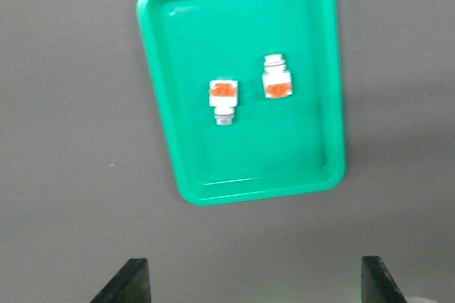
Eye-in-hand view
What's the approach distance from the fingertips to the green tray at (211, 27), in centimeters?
37.5 cm

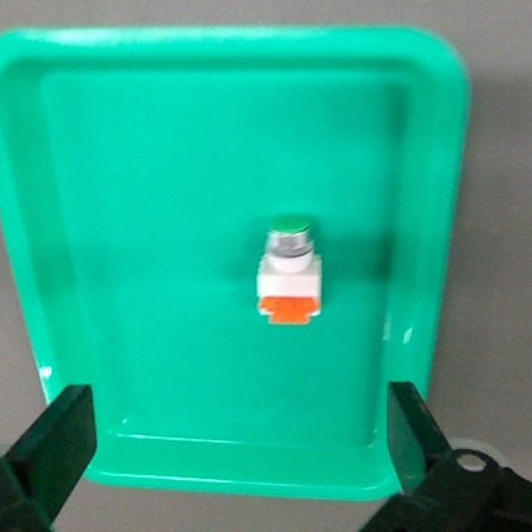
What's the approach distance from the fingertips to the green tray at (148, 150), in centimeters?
14.9 cm

